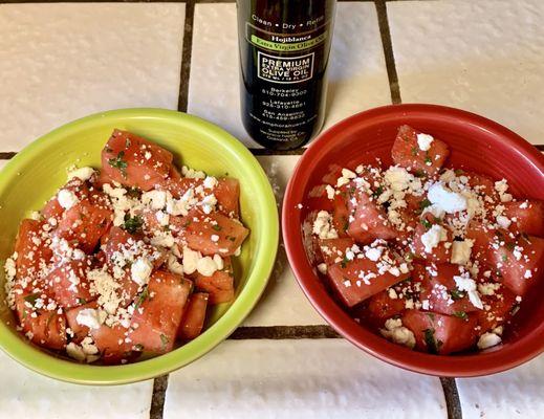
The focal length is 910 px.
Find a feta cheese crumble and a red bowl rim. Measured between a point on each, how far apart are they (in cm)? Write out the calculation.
Feta cheese crumble: at (445, 199), depth ~ 58.7 cm
Red bowl rim: at (339, 315), depth ~ 53.5 cm
Difference across the image ~ 10.0 cm
Depth difference = 58.7 - 53.5 = 5.2 cm
Total distance = sqrt(difference across the image**2 + depth difference**2) = sqrt(10.0**2 + 5.2**2) = 11.3 cm
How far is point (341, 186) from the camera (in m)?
0.609
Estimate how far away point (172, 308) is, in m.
0.550
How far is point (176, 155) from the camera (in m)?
0.631
